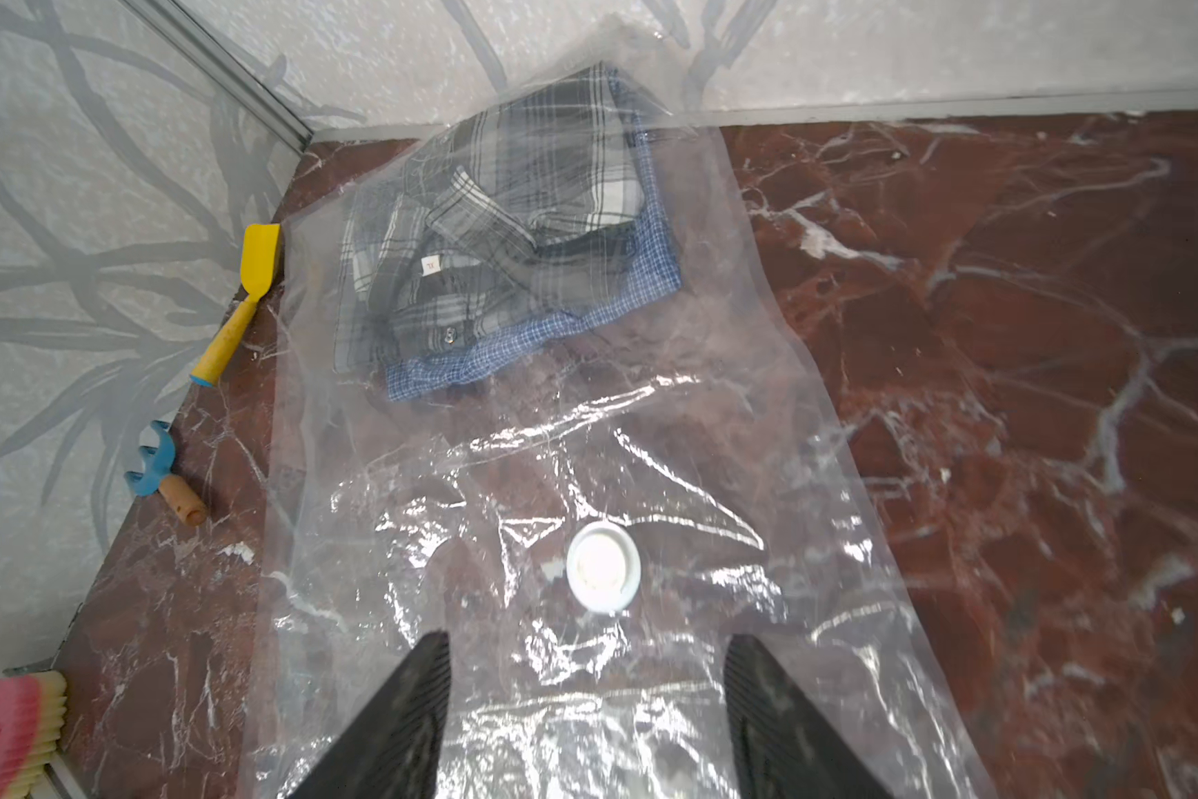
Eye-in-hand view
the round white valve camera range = 13 in
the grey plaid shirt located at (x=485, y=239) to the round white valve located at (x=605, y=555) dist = 11 in
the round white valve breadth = 2 in
